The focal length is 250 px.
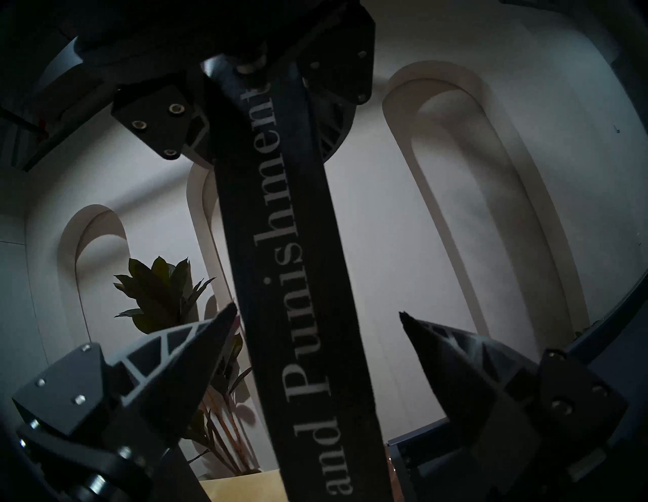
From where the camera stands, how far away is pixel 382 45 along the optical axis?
1473mm

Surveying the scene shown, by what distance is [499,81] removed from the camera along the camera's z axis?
1.378 meters

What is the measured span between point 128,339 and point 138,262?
0.946m

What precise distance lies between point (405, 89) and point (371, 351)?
5.875 feet

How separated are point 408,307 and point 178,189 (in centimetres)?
151.9

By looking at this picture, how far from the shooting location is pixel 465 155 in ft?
5.060

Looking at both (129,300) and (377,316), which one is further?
(129,300)

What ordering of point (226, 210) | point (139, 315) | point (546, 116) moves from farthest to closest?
point (546, 116), point (139, 315), point (226, 210)

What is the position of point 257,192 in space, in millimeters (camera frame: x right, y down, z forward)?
(-20, -19, 78)

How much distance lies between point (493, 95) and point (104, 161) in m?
2.755

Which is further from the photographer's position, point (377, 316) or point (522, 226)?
point (522, 226)

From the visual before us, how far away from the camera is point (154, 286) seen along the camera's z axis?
110.3 cm

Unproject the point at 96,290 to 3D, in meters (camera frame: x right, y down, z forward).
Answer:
(-1.726, 0.303, 1.642)

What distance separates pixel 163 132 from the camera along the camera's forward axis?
8.0 cm

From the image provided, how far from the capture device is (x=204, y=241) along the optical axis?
148.7 cm

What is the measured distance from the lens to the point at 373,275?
51.93 inches

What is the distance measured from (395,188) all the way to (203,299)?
126.3 centimetres

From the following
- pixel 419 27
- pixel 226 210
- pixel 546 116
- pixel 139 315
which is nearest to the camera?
pixel 226 210

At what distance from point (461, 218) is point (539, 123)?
852mm

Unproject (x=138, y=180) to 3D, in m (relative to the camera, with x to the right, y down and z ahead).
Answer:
(-1.206, -0.466, 1.491)

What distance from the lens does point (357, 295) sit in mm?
1495

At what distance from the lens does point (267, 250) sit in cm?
7.5

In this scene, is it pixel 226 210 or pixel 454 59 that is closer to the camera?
pixel 226 210
